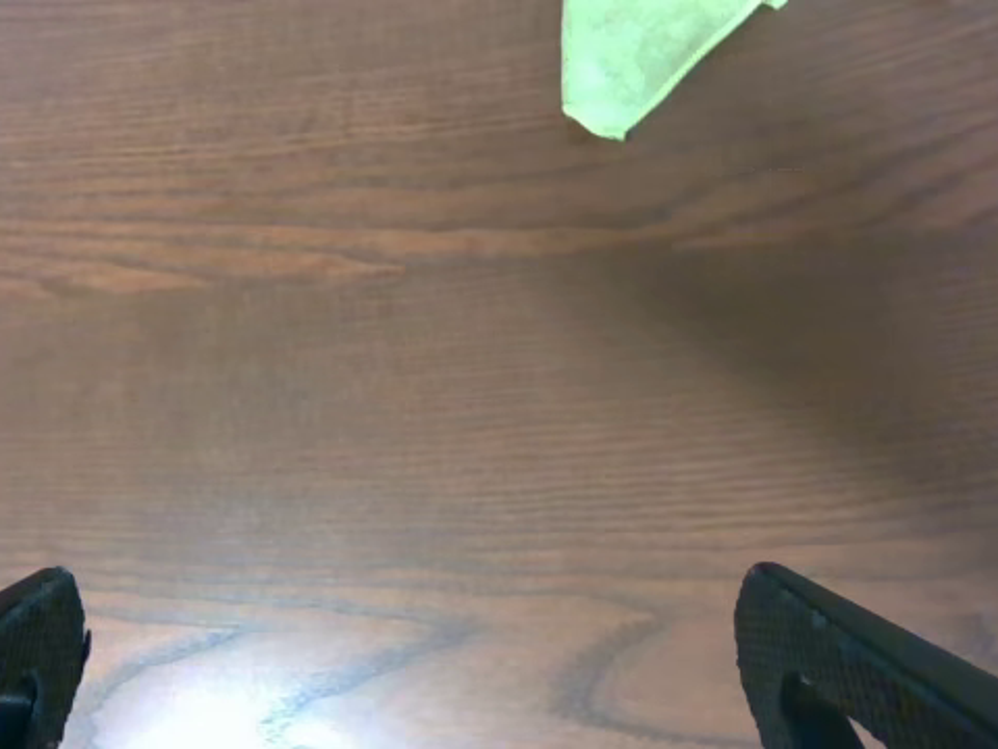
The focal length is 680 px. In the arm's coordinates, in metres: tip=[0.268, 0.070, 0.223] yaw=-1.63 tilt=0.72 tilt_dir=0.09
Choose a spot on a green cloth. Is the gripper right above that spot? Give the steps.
Green cloth: at (635, 40)
Spot straight below the gripper: (464, 582)
Error right in the picture: about 0.098 m
Error up in the picture: about 0.279 m
Picture right, in the arm's axes = (cos(yaw), sin(yaw)) = (cos(-1.63), sin(-1.63)) = (-0.059, -0.998)
Picture up, in the arm's axes = (-sin(yaw), cos(yaw)) = (0.998, -0.059)
Move = error right * picture right + error up * picture up = 0.098 * (-0.059, -0.998) + 0.279 * (0.998, -0.059) = (0.273, -0.114) m
Target = tip + move = (0.268, 0.070) + (0.273, -0.114) = (0.541, -0.044) m
Length of the move = sqrt(0.273^2 + (-0.114)^2) = 0.296 m
Lined up (within 0.02 m)? 0.296 >= 0.02, so no
